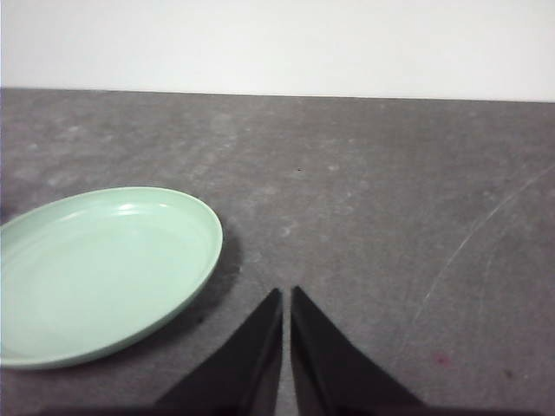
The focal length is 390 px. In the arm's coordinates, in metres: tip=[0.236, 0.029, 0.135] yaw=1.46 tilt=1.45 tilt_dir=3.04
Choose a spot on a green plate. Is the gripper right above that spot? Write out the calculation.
Green plate: at (96, 269)
Spot straight below the gripper: below the picture
Gap right in the picture ≈ -0.162 m
Gap up in the picture ≈ 0.161 m
Picture right, in the arm's axes = (cos(yaw), sin(yaw)) = (cos(1.46), sin(1.46)) = (0.111, 0.994)
Picture up, in the arm's axes = (-sin(yaw), cos(yaw)) = (-0.994, 0.111)
Move = gap right × picture right + gap up × picture up = -0.162 × (0.111, 0.994) + 0.161 × (-0.994, 0.111) = (-0.178, -0.143) m
Target = tip + move = (0.236, 0.029) + (-0.178, -0.143) = (0.058, -0.114) m
Distance to move = √((-0.178)² + (-0.143)²) = 0.228 m
Lined up (within 0.02 m)? 0.228 ≥ 0.02, so no
